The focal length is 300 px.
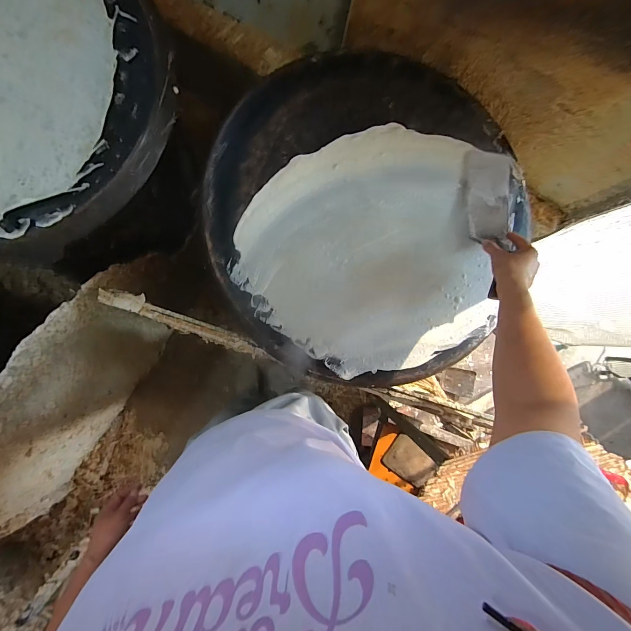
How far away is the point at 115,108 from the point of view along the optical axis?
0.51m

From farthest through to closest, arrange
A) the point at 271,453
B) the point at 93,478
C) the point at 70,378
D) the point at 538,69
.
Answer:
1. the point at 93,478
2. the point at 70,378
3. the point at 538,69
4. the point at 271,453

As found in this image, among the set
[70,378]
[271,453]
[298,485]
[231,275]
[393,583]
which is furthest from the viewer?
[70,378]

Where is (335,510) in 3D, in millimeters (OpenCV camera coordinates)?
(14, 137, 213)

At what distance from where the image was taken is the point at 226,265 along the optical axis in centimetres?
53.3

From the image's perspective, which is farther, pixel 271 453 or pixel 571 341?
pixel 571 341

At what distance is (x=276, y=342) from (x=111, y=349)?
56.2cm

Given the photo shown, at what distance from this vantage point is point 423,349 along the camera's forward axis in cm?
56.5

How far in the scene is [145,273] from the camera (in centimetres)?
78.1

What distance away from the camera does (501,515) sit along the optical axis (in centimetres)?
22.2

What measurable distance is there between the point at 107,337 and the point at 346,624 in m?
0.84

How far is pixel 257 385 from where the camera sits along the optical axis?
4.069ft

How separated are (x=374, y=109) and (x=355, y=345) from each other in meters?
0.45

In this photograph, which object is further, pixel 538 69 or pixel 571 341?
pixel 571 341

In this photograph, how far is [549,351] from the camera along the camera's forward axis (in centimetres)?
35.5

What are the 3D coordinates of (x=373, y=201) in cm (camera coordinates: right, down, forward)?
(10.7, -20.8, 55.6)

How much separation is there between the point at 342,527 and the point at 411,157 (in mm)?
601

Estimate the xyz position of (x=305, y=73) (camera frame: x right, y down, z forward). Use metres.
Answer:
(-0.019, -0.451, 0.567)

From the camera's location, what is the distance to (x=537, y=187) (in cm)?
85.1

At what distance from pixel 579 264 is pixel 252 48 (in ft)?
3.81

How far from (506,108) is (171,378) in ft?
4.45

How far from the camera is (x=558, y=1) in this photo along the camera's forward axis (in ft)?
1.65

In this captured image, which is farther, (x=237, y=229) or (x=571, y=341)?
(x=571, y=341)
